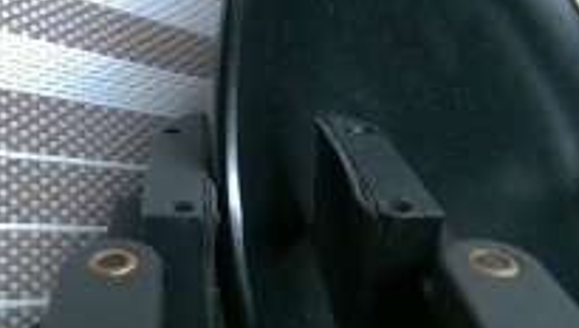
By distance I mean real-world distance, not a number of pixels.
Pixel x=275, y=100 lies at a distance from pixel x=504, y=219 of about 12.3 centimeters.
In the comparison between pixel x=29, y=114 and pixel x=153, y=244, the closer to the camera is pixel x=153, y=244.
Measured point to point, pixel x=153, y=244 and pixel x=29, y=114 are 4.9 centimeters apart.
